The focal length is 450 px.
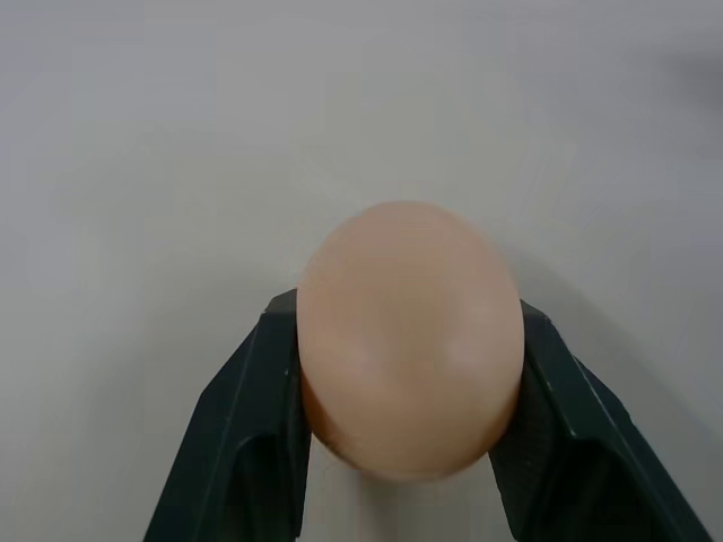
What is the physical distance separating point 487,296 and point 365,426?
0.087 ft

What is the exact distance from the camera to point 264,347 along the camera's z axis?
0.066 m

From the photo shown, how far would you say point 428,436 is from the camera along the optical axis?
0.061 m

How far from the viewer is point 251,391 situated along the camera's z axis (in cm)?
6.0

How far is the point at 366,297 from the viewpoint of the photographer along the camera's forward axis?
0.066m

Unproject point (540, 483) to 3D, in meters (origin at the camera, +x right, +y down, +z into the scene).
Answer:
(0.025, 0.029, 0.061)

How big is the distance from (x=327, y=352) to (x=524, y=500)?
0.118 feet

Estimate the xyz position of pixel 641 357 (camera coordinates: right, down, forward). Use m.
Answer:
(0.066, 0.020, 0.105)

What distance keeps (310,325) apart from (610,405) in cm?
4.4

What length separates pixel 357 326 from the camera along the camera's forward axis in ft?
0.213

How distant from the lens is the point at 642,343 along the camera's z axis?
10.8 centimetres

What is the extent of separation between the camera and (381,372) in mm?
63

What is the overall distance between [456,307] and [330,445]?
2.8 cm

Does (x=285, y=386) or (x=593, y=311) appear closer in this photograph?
(x=285, y=386)

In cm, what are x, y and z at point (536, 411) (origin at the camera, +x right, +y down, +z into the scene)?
(2.5, 2.0, 6.2)

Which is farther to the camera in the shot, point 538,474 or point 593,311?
point 593,311

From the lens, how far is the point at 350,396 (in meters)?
0.064

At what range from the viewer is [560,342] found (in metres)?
0.069

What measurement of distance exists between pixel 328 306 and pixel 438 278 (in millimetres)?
17

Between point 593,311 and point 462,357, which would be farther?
point 593,311
